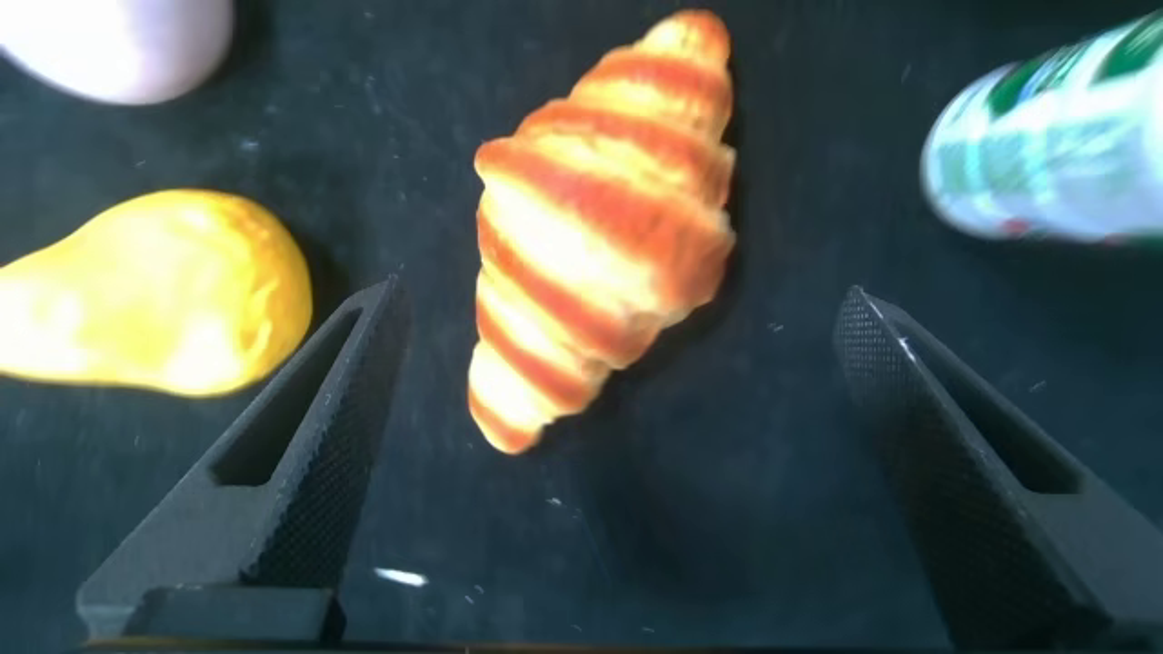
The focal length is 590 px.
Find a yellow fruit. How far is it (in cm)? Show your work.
Location: (159, 306)
Edge pixels: (156, 193), (156, 389)
Apparent size = 389 - 193 = 196 px
Actual size ≈ 5.9 cm
Depth = focal length * actual size / apparent size = 590 * 5.9 / 196 = 17.8 cm
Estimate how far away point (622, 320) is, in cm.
17.6
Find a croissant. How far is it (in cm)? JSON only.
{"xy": [604, 229], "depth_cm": 16.1}
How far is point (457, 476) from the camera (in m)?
0.23
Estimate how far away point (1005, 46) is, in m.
0.18
